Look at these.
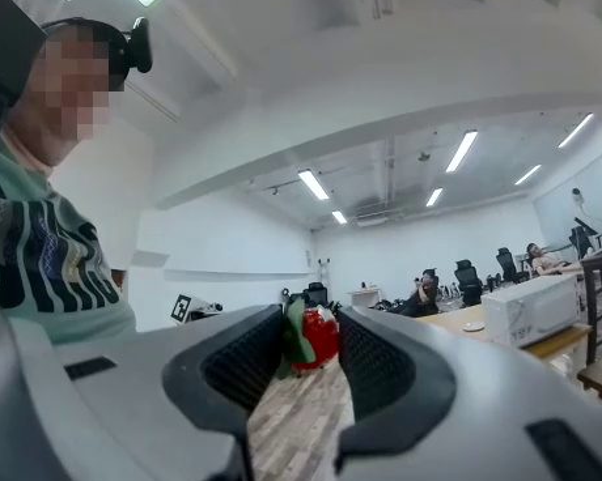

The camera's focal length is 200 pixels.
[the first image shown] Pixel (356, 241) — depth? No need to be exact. 6.5 metres
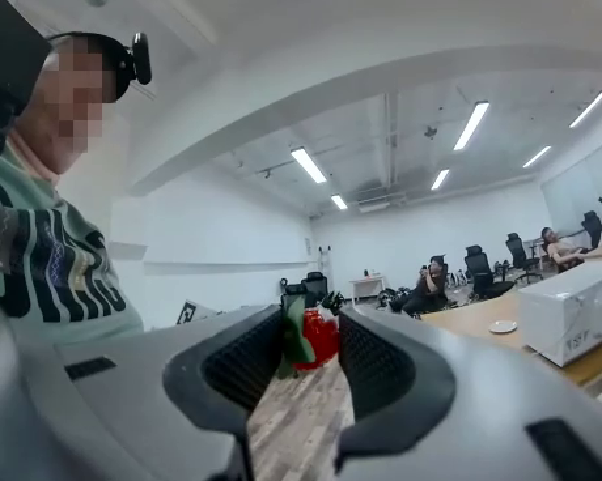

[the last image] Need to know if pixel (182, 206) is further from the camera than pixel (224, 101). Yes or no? yes
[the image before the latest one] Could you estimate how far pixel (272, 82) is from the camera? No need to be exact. 1.4 metres
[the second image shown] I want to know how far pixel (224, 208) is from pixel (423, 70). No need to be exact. 3.2 metres
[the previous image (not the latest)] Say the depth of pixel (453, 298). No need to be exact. 4.9 metres
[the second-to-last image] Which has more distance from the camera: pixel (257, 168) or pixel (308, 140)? pixel (257, 168)
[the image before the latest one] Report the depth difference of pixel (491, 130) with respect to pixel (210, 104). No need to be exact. 1.0 metres
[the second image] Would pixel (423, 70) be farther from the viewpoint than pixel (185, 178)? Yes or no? no
